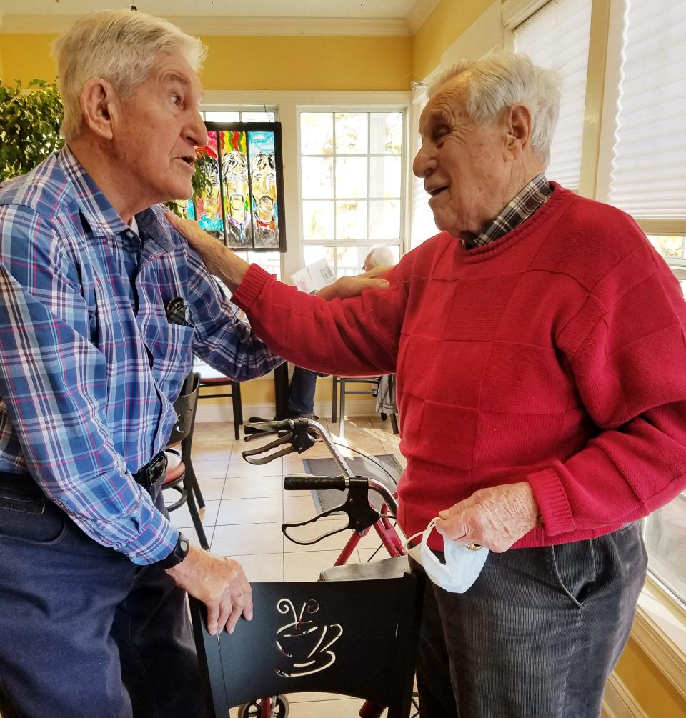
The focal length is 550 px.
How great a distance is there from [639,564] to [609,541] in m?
0.11

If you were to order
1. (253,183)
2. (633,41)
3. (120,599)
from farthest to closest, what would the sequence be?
1. (253,183)
2. (633,41)
3. (120,599)

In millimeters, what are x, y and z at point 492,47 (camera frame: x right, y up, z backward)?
(730, 1519, -2688)

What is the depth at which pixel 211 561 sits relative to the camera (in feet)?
3.34

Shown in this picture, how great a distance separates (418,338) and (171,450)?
1.88 m

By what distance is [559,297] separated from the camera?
3.04 ft

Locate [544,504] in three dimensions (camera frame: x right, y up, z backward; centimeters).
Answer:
(32, -23, -89)

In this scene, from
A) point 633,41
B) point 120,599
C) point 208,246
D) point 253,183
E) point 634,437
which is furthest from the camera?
point 253,183

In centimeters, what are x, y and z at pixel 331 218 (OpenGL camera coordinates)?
(-10, 124, -484)

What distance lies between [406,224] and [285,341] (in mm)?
3763

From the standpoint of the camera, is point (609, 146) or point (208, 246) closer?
point (208, 246)

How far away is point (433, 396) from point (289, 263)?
12.8 ft

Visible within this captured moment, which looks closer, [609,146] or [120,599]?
[120,599]

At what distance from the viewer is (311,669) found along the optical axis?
100 centimetres

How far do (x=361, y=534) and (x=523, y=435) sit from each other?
31.8 inches

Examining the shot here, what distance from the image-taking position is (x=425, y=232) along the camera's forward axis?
4336 millimetres

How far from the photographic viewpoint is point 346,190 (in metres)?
4.81

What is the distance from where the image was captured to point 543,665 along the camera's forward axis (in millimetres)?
988

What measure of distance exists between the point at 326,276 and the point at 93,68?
3805mm

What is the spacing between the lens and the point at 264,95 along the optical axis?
4430 millimetres

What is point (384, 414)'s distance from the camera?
16.2 feet

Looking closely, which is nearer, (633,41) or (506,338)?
(506,338)

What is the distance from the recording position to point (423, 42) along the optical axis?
4117mm
